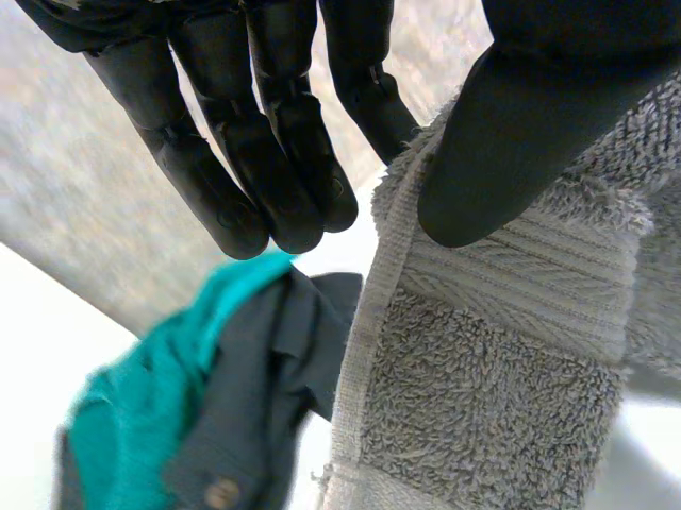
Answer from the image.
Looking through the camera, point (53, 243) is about 574 millimetres away.
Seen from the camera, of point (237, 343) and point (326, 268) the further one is point (326, 268).
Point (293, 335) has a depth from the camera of 347 millimetres.
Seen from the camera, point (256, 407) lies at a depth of 309 millimetres.
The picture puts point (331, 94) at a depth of 604 millimetres.
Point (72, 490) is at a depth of 369 millimetres.
